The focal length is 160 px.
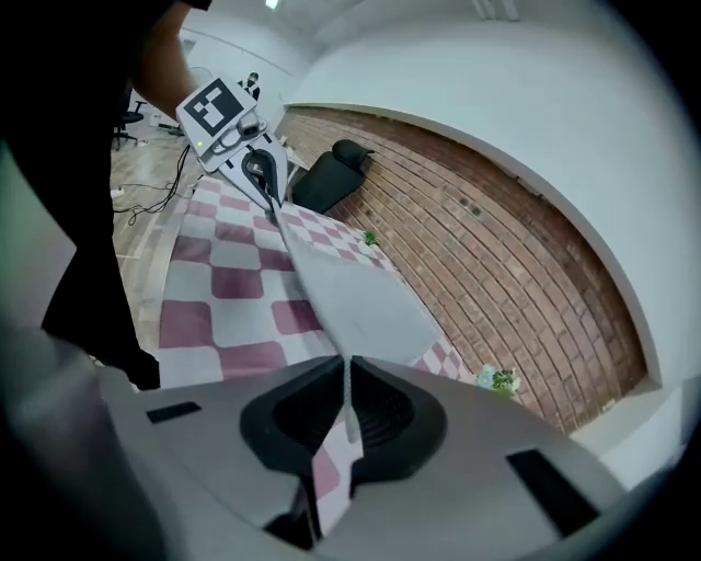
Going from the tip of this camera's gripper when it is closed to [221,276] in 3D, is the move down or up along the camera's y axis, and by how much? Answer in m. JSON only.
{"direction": "up", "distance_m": 0.054}

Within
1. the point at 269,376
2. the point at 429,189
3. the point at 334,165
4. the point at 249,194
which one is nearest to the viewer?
the point at 269,376

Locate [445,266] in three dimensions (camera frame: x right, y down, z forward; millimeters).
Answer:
(408, -46, 664)

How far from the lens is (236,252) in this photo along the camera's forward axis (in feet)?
0.896

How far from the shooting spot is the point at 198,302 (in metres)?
0.175

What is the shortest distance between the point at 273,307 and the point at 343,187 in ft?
2.951

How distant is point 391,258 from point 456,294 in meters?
0.360

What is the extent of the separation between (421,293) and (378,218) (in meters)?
0.479

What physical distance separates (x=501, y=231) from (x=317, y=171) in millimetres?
1150

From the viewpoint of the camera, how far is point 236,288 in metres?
0.228

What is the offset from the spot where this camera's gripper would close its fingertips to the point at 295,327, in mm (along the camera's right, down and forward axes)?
(-84, 27, 147)

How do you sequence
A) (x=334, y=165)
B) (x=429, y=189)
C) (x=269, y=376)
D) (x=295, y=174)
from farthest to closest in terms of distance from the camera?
(x=295, y=174) → (x=334, y=165) → (x=429, y=189) → (x=269, y=376)

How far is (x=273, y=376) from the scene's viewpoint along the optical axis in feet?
0.237

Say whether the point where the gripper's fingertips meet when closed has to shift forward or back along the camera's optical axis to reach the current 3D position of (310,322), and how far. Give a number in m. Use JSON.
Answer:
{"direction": "forward", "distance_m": 0.173}

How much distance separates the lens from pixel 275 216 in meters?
0.226

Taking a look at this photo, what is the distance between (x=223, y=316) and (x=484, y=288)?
2.590 feet

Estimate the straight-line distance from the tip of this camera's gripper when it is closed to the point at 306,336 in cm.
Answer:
16.7

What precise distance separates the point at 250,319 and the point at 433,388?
23.7 centimetres

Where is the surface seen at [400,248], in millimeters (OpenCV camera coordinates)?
(248, -149, 813)

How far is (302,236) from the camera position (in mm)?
472

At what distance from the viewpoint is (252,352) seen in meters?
0.185

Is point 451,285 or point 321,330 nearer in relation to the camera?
point 321,330

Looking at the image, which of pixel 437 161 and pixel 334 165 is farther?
pixel 334 165

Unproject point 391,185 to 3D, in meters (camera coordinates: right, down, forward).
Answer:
(0.229, -0.524, 0.861)

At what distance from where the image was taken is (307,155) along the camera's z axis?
156.4cm

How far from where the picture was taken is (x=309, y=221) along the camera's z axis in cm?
56.7
